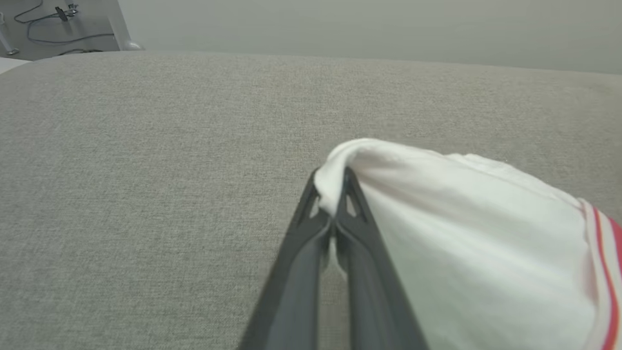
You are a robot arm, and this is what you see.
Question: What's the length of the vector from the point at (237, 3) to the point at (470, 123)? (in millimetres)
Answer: Approximately 448 millimetres.

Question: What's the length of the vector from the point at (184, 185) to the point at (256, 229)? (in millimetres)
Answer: Approximately 61 millimetres.

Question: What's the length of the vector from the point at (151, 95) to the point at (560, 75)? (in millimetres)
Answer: Approximately 476 millimetres.

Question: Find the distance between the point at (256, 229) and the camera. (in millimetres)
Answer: Approximately 194 millimetres.

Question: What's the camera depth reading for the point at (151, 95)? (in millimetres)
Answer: Approximately 283 millimetres.

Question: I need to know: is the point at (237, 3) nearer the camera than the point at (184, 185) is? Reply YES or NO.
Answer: NO.

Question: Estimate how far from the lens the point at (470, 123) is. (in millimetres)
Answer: Approximately 273 millimetres.

